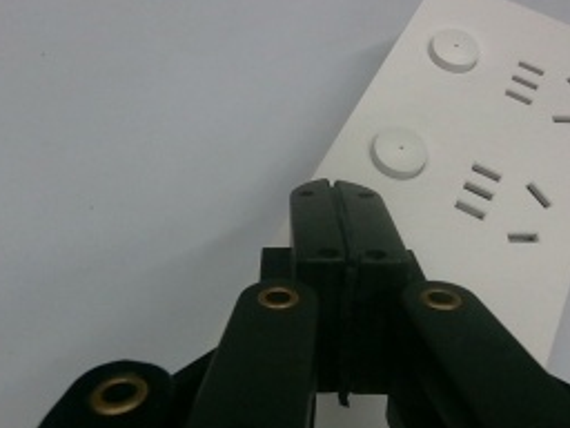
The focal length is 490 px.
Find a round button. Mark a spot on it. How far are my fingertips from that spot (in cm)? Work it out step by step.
Where the fingertips would meet: at (319, 226), depth ≈ 10.8 cm
Round button: at (453, 47), depth ≈ 14.4 cm
Forward = object depth - fingertip depth = 14.4 - 10.8 = 3.6 cm
Right of the fingertips ≈ 4.1 cm
Down from the fingertips ≈ -5.5 cm
Total distance = sqrt(forward^2 + right^2 + down^2) = sqrt(3.6^2 + 4.1^2 + (-5.5)^2) = 7.7 cm
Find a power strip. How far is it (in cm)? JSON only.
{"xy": [477, 134], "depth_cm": 13.4}
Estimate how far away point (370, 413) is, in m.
0.089
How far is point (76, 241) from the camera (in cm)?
14.4
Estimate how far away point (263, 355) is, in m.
0.064
